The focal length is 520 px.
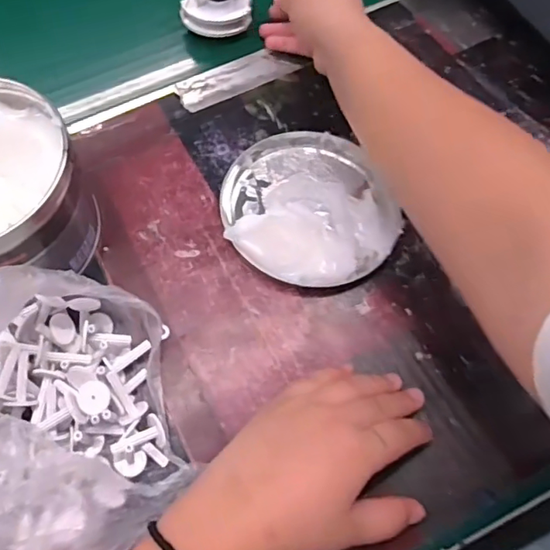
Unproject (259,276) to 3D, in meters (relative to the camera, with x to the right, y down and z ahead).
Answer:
(-0.016, -0.001, 0.384)

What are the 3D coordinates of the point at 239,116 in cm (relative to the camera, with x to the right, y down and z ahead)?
(-3.4, -13.7, 43.8)

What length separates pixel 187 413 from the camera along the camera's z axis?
34.4 cm

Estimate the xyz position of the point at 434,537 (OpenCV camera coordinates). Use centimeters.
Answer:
(8.3, 14.5, 33.4)

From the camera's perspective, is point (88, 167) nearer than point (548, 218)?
No

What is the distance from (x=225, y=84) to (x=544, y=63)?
0.267 m

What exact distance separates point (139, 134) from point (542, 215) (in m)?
0.289

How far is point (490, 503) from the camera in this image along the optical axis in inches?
13.52

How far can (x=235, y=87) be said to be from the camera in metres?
0.448

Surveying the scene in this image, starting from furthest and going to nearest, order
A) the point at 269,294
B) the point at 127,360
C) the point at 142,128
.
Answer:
1. the point at 142,128
2. the point at 269,294
3. the point at 127,360

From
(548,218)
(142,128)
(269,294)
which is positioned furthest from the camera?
(142,128)

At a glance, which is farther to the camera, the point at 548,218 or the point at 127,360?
the point at 127,360

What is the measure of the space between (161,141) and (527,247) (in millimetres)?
269

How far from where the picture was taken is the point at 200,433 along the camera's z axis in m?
0.340

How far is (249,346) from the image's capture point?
364mm

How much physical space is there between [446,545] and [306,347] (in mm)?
131

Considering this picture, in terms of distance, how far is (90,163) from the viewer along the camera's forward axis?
15.80 inches

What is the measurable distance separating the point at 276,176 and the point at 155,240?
110mm

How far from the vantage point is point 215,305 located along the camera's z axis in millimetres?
372

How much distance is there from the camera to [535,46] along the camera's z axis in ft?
1.560

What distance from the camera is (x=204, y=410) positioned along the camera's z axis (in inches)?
13.64

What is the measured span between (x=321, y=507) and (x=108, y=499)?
0.383 ft

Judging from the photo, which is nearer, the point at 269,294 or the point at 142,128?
the point at 269,294
